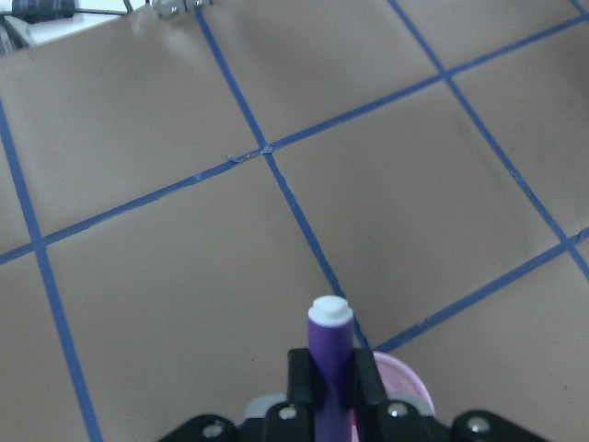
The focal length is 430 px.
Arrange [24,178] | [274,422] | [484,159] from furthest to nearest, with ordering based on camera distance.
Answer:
[484,159] > [24,178] > [274,422]

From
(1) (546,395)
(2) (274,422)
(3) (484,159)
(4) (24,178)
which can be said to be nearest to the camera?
(2) (274,422)

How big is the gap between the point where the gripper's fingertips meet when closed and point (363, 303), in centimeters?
26.4

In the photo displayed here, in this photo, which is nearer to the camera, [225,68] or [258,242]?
[258,242]

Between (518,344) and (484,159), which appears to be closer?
(518,344)

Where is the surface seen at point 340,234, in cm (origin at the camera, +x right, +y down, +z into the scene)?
(4.6, 1.2, 44.2)

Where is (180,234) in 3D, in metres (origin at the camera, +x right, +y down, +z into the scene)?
(-0.117, 0.012, 0.432)

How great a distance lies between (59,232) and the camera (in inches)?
16.70

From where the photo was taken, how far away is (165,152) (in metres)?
0.463

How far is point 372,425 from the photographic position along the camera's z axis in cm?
10.9

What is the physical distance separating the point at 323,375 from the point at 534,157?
0.457 m

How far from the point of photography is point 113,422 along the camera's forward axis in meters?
0.368

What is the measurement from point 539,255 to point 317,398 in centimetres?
40.0

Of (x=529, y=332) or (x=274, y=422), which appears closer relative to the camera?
(x=274, y=422)

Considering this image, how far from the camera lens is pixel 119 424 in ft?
1.205

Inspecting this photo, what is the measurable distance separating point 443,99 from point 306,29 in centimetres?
19.0

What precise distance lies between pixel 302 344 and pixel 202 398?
0.330 ft

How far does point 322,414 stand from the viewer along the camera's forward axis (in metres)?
0.111

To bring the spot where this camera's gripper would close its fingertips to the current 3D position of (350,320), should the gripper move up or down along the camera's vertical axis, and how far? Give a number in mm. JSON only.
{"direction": "up", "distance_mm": 25}

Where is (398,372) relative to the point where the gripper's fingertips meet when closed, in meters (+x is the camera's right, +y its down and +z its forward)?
(0.062, 0.052, 0.151)

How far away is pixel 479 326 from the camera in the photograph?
417mm

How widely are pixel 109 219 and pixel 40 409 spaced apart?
7.07 inches

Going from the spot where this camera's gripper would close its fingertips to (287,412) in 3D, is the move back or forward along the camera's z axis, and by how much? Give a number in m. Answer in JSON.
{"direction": "back", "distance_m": 0.048}

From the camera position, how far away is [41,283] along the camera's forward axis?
0.406 metres

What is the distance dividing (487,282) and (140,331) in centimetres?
34.3

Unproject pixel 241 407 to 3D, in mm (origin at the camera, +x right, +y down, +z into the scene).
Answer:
(-49, 164, 378)

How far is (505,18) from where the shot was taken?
564mm
